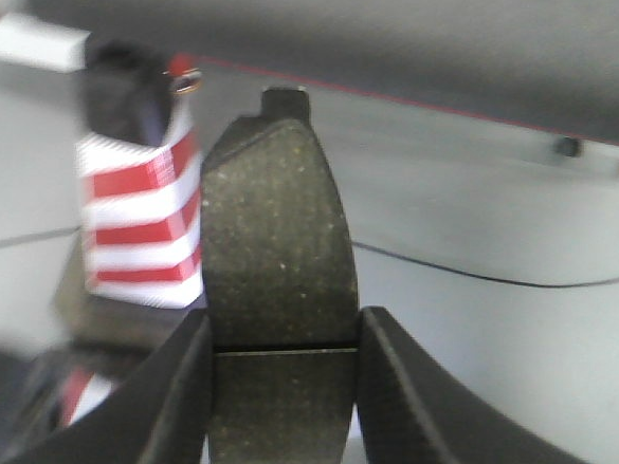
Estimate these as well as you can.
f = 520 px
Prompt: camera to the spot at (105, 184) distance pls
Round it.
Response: 29 inches

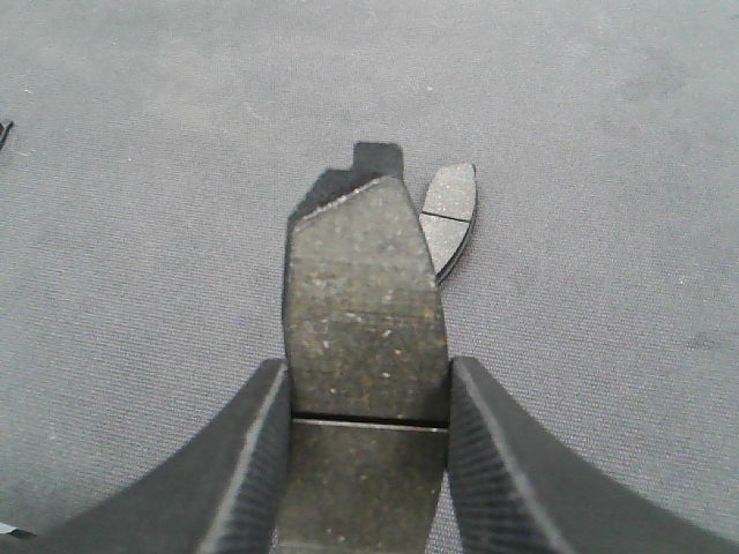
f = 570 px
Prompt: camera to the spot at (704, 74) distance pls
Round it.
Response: 17 inches

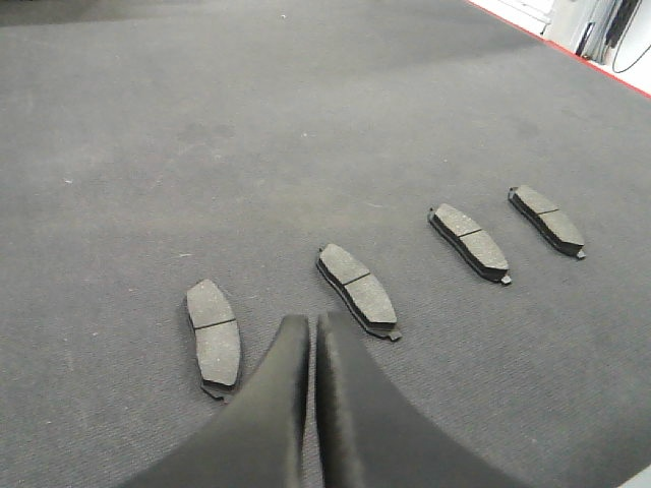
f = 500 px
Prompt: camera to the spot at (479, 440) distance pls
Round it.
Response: 14 inches

